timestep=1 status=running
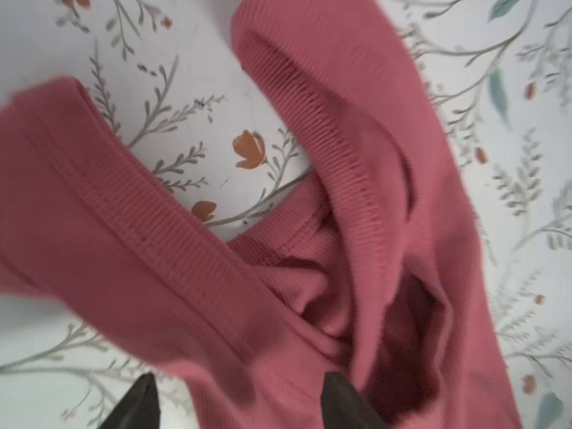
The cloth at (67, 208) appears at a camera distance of 101 mm.
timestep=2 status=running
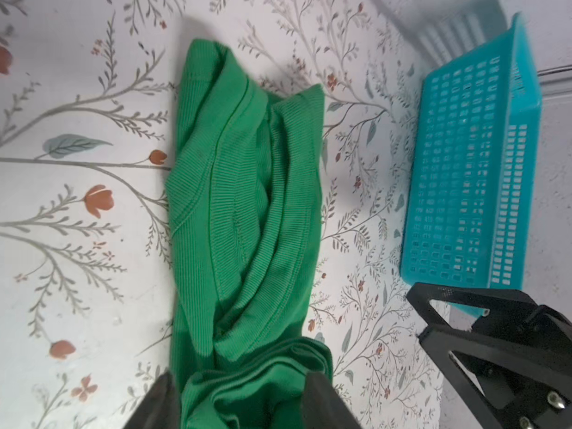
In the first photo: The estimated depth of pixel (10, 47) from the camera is 99 mm.
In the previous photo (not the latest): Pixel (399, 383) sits 157 mm from the camera.
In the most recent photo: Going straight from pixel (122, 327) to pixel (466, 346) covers 199 mm.
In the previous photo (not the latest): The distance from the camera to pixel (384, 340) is 157 mm.
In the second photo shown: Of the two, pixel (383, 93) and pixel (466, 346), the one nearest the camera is pixel (466, 346).
